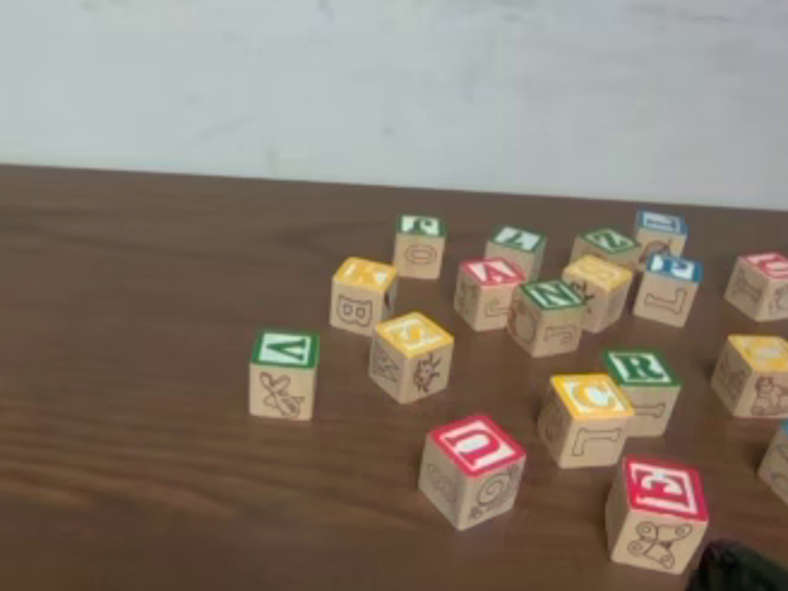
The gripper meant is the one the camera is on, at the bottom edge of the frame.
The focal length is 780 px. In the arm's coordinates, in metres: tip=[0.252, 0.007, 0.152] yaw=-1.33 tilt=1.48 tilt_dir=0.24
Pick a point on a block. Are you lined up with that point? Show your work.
Block: pixel (474, 455)
Going straight down, the gripper lands: below the image
Error right in the image ≈ 0.074 m
Error up in the image ≈ 0.173 m
Image right, in the arm's axes = (cos(yaw), sin(yaw)) = (cos(-1.33), sin(-1.33)) = (0.238, -0.971)
Image up, in the arm's axes = (-sin(yaw), cos(yaw)) = (0.971, 0.238)
Move = error right × image right + error up × image up = 0.074 × (0.238, -0.971) + 0.173 × (0.971, 0.238) = (0.186, -0.031) m
Target = tip + move = (0.252, 0.007) + (0.186, -0.031) = (0.438, -0.024) m
Distance to move = √(0.186² + (-0.031)²) = 0.189 m
Lined up (within 0.02 m)? 0.189 ≥ 0.02, so no
